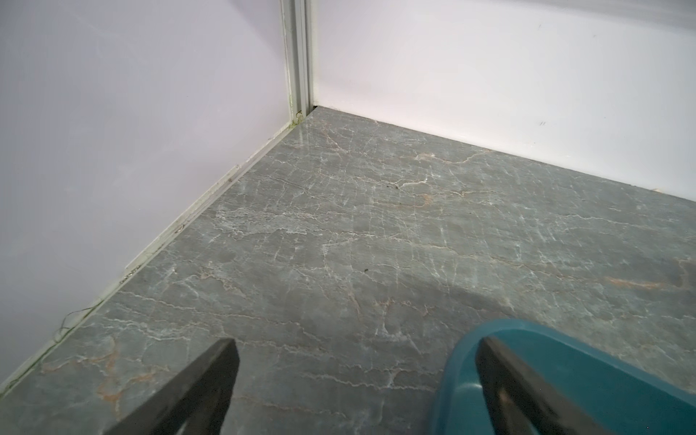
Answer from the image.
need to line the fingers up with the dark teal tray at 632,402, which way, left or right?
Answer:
My answer: right.
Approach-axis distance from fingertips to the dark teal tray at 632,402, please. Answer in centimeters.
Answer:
I'd say 0.9 cm.
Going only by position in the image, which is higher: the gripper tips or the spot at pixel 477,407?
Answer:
In the image, the gripper tips appear higher than the spot at pixel 477,407.
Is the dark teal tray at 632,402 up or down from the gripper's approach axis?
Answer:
The gripper should go down.
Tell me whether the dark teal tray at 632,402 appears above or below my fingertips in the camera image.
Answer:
In the camera image, the dark teal tray at 632,402 is below the fingertips.
